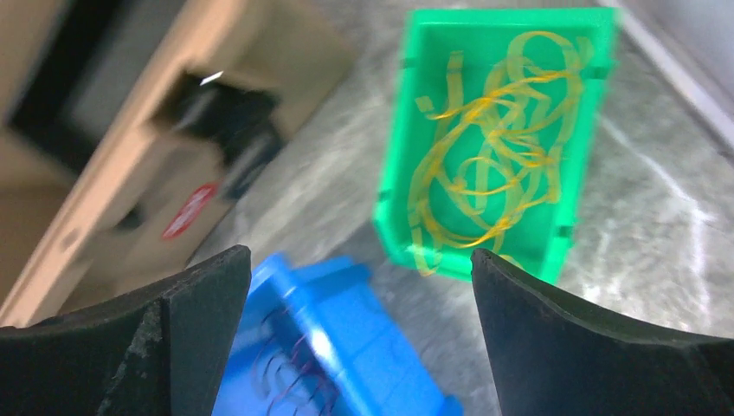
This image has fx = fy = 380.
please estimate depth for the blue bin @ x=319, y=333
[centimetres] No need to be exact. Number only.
24
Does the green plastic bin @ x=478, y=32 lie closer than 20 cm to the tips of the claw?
Yes.
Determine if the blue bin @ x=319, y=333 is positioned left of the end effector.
Yes.
